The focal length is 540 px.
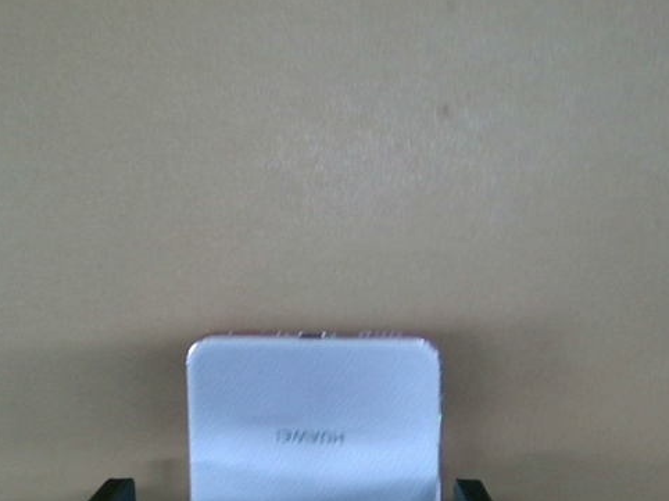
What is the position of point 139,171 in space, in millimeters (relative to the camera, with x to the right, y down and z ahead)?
(-60, -24, 167)

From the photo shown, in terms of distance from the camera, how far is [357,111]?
166mm

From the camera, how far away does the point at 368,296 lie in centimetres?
16.6

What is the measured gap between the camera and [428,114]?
166 millimetres

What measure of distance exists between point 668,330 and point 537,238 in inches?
1.93

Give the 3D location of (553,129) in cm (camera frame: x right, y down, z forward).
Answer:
(6.6, -3.6, 16.5)

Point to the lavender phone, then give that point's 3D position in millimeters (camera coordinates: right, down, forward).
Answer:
[314,471], at (-6, 64, 151)

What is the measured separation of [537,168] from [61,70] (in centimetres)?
14.8

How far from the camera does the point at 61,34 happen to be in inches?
6.59

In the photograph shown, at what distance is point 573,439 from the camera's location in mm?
163

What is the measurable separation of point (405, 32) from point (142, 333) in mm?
123

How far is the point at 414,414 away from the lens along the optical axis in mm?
150

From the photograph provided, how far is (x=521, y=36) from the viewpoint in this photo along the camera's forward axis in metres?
0.165

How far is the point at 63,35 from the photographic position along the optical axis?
6.59 inches
